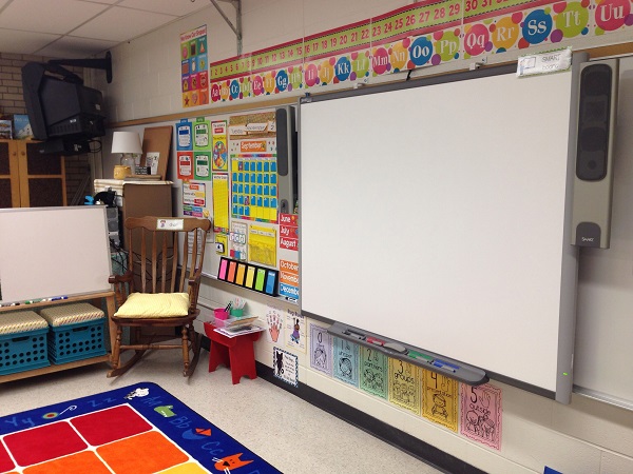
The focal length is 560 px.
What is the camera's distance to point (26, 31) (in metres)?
4.58

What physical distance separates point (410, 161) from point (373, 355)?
1078mm

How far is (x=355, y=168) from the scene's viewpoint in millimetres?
2717

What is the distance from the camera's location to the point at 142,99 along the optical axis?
486cm

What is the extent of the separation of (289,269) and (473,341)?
1.40 metres

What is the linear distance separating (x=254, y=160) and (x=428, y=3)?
1.54 meters

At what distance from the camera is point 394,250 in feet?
8.42

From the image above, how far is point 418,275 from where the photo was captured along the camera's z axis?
2.47 metres

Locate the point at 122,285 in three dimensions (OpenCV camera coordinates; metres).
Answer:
(-1.34, 0.34, 3.86)

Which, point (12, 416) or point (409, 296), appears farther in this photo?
point (12, 416)

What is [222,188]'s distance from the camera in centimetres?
399

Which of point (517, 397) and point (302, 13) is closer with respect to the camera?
point (517, 397)

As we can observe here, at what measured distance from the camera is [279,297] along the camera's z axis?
11.5 feet

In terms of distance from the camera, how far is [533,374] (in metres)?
2.06

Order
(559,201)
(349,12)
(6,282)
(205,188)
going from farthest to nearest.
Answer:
(205,188) > (6,282) > (349,12) > (559,201)

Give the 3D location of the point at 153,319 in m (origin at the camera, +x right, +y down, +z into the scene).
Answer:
(-1.04, 0.53, 3.56)

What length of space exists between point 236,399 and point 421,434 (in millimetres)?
1217

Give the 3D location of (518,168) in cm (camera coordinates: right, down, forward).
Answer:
(74, -25, 204)

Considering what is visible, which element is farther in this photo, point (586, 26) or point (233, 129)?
point (233, 129)

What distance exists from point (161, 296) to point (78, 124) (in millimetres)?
2080

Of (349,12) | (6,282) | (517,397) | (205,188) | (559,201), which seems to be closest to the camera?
(559,201)

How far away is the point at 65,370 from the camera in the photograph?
3.90 meters

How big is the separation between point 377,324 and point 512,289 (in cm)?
77
